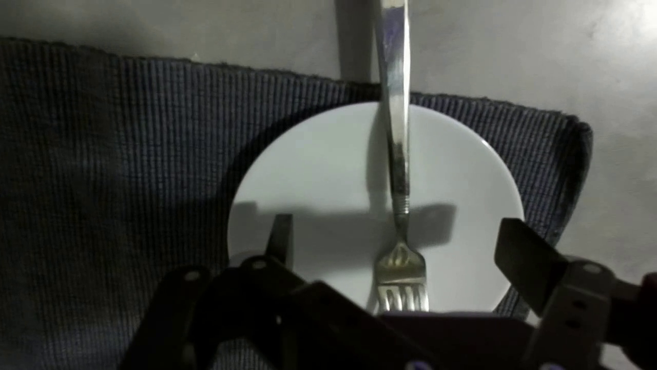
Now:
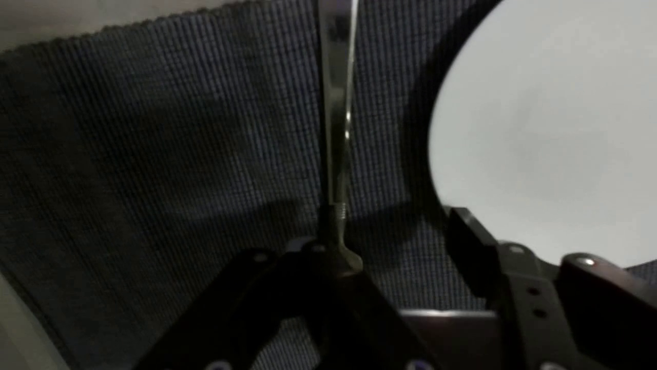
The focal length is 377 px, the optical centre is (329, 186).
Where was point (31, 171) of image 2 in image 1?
out of view
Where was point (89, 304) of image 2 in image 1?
out of view
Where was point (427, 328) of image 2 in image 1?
on the gripper
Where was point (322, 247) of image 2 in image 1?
on the gripper
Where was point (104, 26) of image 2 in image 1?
out of view
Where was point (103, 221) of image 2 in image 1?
out of view
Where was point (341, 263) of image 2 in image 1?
on the gripper
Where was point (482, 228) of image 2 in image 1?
on the gripper
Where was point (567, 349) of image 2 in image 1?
on the gripper
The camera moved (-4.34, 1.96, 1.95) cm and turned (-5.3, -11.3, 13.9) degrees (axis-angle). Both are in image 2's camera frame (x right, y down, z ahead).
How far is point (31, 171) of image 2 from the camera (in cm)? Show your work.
Same point in image 1: out of view, so can't triangulate
Depth ≈ 19.8 cm
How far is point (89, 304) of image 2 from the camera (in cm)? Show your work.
Same point in image 1: out of view, so can't triangulate
Depth ≈ 24.4 cm
